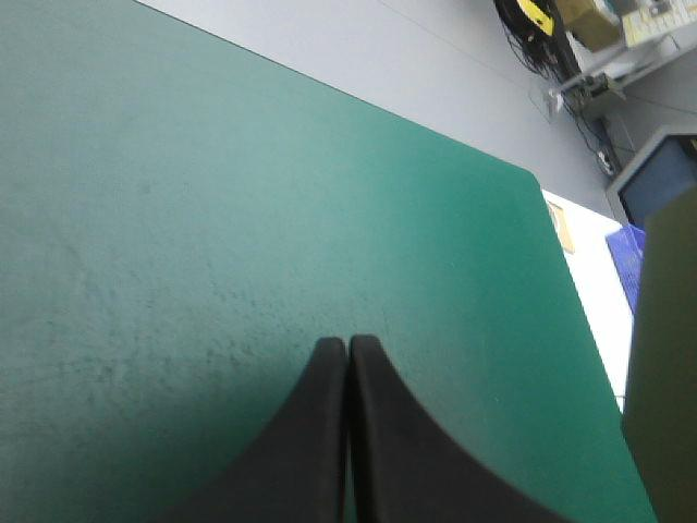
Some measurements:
Operator: closer to camera: the surface at (662,116) or the surface at (416,426)?
Robot: The surface at (416,426) is in front.
Operator: How much distance separates the camera from the surface at (315,406)? In centimeters, please. A rough figure will do.
Robot: Its depth is about 9 cm.
Operator: What's the depth to the surface at (294,445)? In centimeters, please. A rough figure will do.
Robot: 8 cm or so.
Operator: Length of the straight line joining the surface at (662,116) and the surface at (416,426)? In centimeters, please. A rough figure will do.
Robot: About 122 cm apart.
Operator: Depth reading at the surface at (490,495)? In centimeters, please. A rough figure will do.
Robot: Somewhere near 6 cm.
